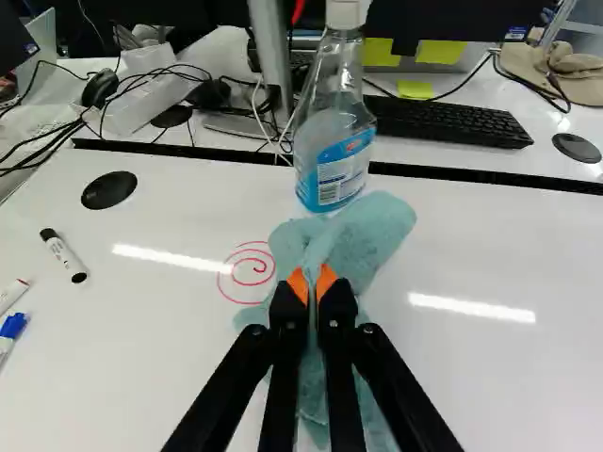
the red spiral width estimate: 64 millimeters
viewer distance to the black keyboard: 407 millimeters
